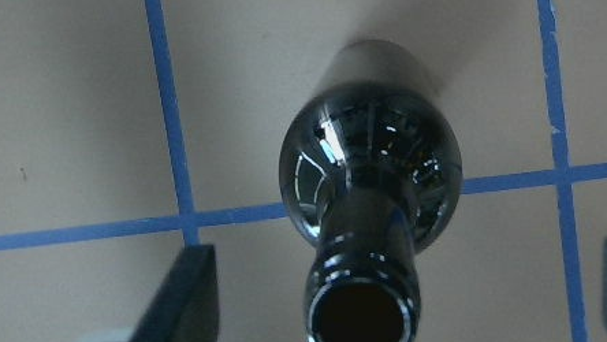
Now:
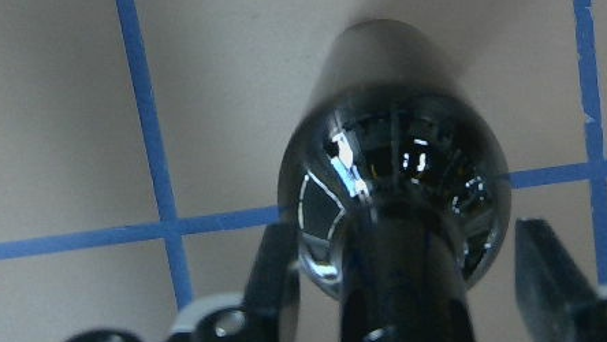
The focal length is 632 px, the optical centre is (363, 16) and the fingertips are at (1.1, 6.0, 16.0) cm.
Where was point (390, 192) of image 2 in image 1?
[363, 160]
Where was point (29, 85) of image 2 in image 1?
[70, 92]
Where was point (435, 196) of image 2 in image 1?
[400, 166]
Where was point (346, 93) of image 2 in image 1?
[334, 90]
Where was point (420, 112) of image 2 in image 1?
[392, 106]
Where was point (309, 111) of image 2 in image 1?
[304, 106]
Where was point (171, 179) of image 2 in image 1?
[190, 178]
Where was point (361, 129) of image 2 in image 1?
[344, 117]
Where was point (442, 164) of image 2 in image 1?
[406, 147]
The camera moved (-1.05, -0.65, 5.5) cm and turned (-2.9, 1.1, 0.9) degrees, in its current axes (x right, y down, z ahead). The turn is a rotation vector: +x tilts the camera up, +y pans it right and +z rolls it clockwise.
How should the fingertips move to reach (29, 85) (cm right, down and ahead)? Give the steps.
Same point in image 1: (70, 92)
Lens distortion: small
Without the rotation = (70, 92) rotated by (2.9, -1.1, -0.9) degrees = (58, 65)
Parallax in x = 58 − 29 = 29 px
Pixels from centre = 58 − 363 = -305 px
Depth = (focal length × move right − pixels from centre × move ahead) / parallax = (632 × (-1.05) − (-305) × 5.5) / 29 = (-663.6 − (-1677.5)) / 29 = 1013.9 / 29 = 35.0 cm
Right of the camera = (x − centre x) × depth / focal length = (29 − 363) × 35.0 / 632 = -18.5 cm
Down from the camera = (y − centre y) × depth / focal length = (85 − 16) × 35.0 / 632 = 3.8 cm
Offset = (right, down, depth) − fingertips = (-18.5, 3.8, 35.0) − (1.1, 6.0, 16.0) = (-19.6, -2.2, 19.0) cm
Between the fingers? no
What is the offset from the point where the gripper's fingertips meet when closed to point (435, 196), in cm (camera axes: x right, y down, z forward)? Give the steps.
Same point in image 1: (400, 166)
Lens distortion: small
Without the rotation = (400, 166) rotated by (2.9, -1.1, -0.9) degrees = (390, 132)
Parallax in y = 132 − 196 = -64 px
Pixels from centre = 132 − 16 = 116 px
Depth = (focal length × move down − pixels from centre × move ahead) / parallax = (632 × (-0.65) − 116 × 5.5) / (-64) = (-410.8 − 638) / (-64) = -1048.8 / (-64) = 16.4 cm
Right of the camera = (x − centre x) × depth / focal length = (435 − 363) × 16.4 / 632 = 1.9 cm
Down from the camera = (y − centre y) × depth / focal length = (196 − 16) × 16.4 / 632 = 4.7 cm
Offset = (right, down, depth) − fingertips = (1.9, 4.7, 16.4) − (1.1, 6.0, 16.0) = (0.8, -1.3, 0.4) cm
Between the fingers? maybe
